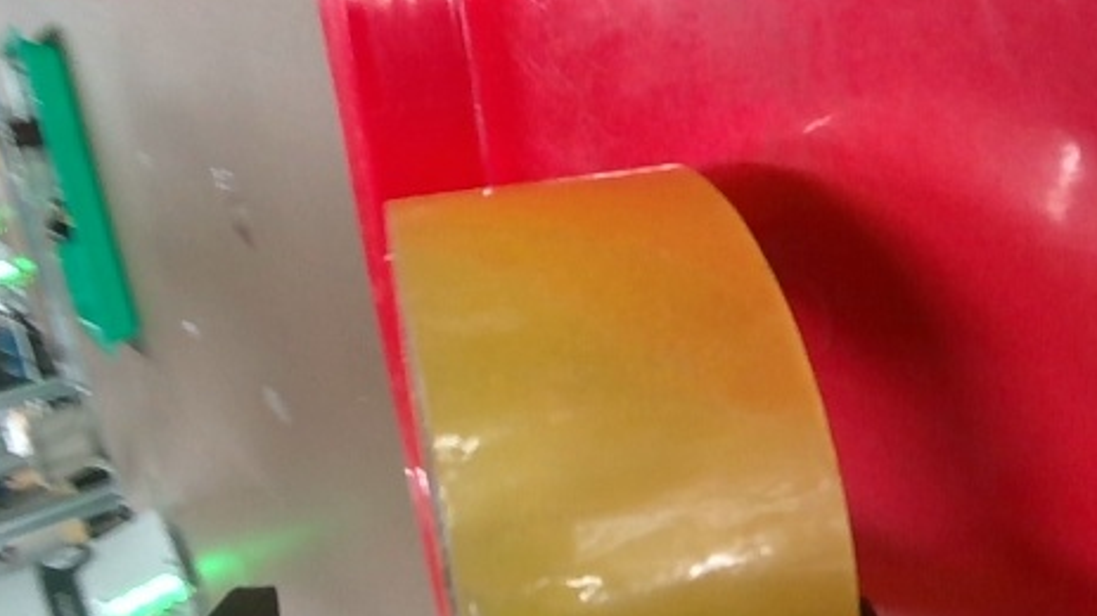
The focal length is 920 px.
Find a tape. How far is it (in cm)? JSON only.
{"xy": [638, 479], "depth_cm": 10.7}
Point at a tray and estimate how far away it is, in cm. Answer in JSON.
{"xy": [996, 3], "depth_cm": 12.1}
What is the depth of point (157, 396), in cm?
93.2
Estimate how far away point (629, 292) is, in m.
0.120
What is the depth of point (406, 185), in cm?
24.0
